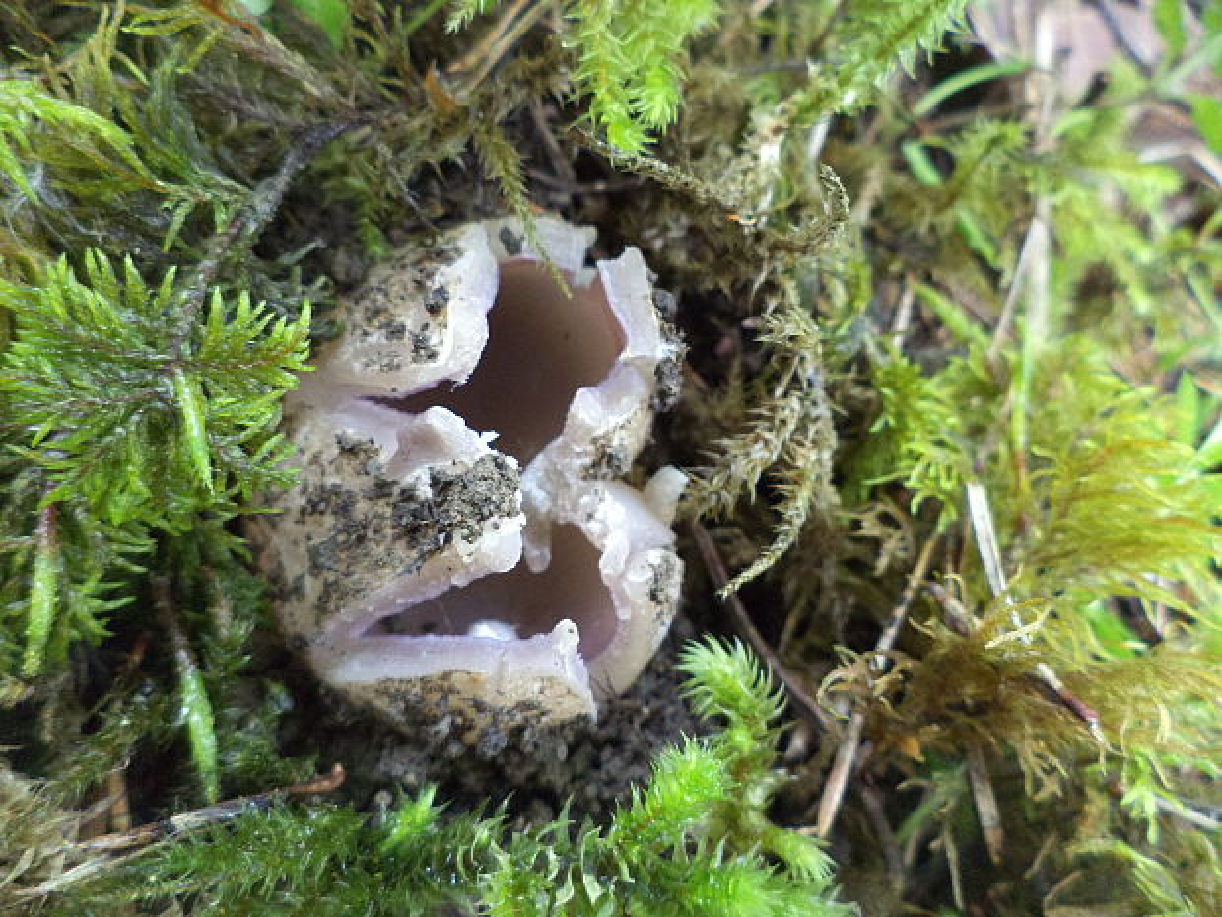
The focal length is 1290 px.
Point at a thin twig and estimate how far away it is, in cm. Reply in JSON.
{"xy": [170, 831], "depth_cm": 14.7}
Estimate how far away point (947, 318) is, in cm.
21.5
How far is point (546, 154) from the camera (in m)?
0.19
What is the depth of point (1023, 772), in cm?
17.9
